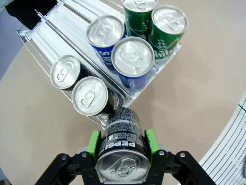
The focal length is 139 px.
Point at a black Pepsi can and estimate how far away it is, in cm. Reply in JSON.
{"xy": [121, 148], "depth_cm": 10.2}
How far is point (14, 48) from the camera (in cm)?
137.7
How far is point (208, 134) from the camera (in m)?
0.276
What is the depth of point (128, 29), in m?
0.229
